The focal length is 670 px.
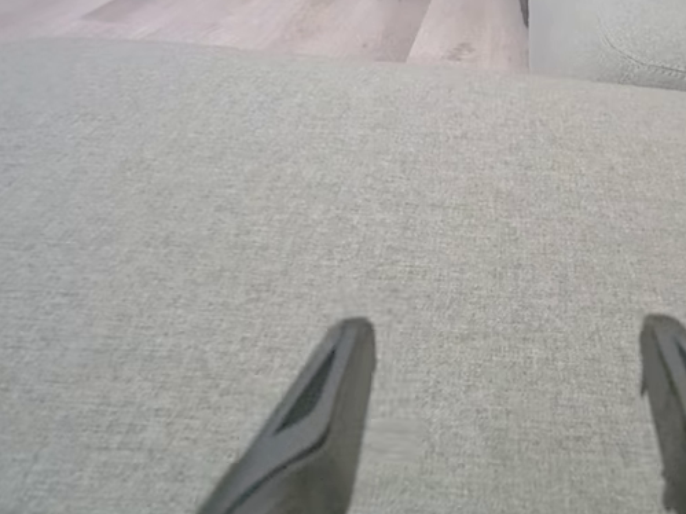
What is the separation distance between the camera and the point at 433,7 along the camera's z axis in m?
1.818

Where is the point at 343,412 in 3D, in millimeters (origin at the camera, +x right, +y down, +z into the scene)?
(0, 20, 89)

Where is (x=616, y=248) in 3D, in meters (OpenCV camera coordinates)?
(0.096, -0.004, 0.225)

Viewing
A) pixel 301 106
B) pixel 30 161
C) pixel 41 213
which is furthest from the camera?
pixel 301 106

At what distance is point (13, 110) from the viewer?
1.139ft

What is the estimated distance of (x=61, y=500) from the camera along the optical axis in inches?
6.57

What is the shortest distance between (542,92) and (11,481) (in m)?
0.300

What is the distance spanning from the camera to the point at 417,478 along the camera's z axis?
0.529 feet

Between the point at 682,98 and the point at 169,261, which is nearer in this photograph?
the point at 169,261

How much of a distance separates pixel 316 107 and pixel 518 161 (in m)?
0.107

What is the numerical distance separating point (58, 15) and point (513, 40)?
1.025 meters

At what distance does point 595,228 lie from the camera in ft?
0.775

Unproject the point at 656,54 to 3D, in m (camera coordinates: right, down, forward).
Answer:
(0.273, -0.182, 0.557)

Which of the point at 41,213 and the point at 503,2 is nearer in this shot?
the point at 41,213

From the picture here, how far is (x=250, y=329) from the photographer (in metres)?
0.206

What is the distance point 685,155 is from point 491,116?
0.311 ft

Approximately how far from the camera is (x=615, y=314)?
19.8 centimetres

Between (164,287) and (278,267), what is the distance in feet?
0.112

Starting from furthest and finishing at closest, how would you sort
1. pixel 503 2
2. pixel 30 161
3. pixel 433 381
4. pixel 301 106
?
pixel 503 2
pixel 301 106
pixel 30 161
pixel 433 381

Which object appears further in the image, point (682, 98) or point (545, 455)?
point (682, 98)

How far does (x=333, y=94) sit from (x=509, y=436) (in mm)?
233

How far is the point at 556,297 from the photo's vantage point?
0.207 metres

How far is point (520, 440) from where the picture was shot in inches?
6.53
